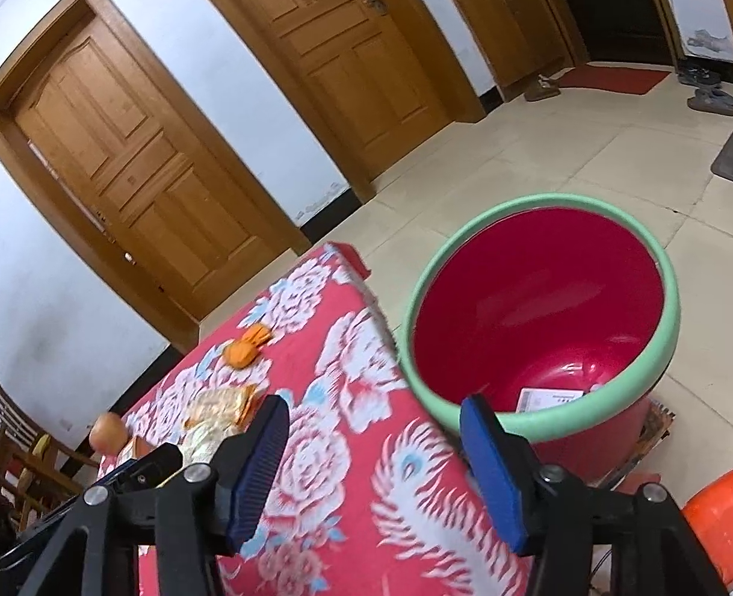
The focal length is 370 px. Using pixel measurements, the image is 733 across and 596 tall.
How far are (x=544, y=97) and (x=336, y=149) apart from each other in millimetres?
1280

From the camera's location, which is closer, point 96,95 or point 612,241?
point 612,241

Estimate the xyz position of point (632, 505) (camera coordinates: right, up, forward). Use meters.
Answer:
(0.063, -0.049, 0.060)

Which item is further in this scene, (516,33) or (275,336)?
(516,33)

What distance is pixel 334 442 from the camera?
10.30 inches

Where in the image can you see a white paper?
(552, 401)

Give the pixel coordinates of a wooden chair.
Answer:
[29,450]

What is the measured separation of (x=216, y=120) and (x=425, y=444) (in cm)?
179.7

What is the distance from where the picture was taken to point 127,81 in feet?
4.61

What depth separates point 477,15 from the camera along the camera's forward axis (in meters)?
1.67

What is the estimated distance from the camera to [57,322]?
1570mm

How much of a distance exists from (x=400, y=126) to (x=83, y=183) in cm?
194.2

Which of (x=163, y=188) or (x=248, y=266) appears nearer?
(x=163, y=188)

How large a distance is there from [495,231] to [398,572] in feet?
1.05

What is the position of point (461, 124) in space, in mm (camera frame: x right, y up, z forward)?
(589, 1090, 2088)

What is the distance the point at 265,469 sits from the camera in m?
0.09

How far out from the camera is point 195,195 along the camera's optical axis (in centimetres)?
185.3

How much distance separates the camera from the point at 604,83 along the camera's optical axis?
5.096 feet

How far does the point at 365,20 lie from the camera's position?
1736 mm
